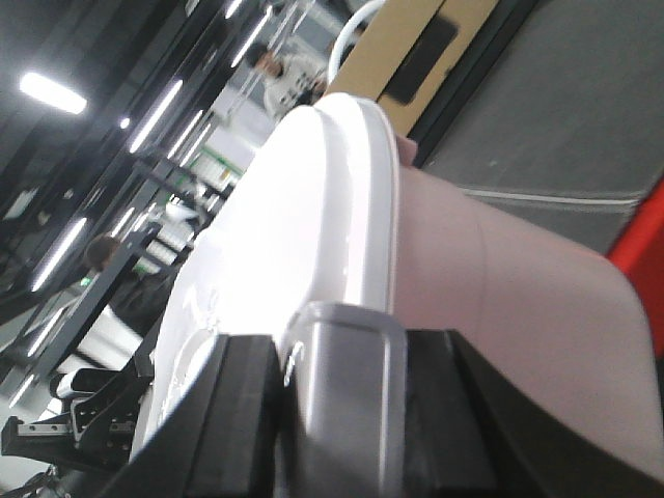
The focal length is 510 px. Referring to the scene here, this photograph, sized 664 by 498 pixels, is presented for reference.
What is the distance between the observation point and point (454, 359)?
0.300 ft

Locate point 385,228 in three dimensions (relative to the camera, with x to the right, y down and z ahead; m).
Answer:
(0.013, -0.001, 0.122)

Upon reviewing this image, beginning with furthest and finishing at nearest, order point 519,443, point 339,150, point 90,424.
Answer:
point 90,424 > point 339,150 > point 519,443

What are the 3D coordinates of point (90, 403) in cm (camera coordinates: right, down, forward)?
(-18.2, 13.0, 39.2)

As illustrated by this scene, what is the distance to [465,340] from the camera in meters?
0.098

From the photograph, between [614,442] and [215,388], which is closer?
[215,388]

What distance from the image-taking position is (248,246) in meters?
0.183

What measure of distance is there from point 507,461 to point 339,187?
0.079m

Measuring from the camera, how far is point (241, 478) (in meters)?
0.066

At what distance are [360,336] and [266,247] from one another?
7.7 centimetres

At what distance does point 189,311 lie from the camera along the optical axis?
221 millimetres

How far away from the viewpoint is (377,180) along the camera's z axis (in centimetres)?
13.0

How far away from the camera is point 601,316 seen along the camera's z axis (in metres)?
0.162

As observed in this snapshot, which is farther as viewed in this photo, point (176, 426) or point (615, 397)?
point (615, 397)

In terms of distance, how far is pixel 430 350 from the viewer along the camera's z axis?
0.094 m

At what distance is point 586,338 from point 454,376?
0.287 ft

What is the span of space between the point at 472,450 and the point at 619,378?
0.362ft

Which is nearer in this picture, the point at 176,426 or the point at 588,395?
the point at 176,426

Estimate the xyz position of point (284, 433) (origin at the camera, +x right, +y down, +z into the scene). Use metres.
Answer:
(-0.008, 0.036, 0.092)

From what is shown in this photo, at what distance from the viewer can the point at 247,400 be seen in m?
0.082

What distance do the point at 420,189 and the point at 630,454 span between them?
3.84 inches

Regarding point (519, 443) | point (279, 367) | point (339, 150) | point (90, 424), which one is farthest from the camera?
point (90, 424)

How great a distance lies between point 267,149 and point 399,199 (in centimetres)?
9.9
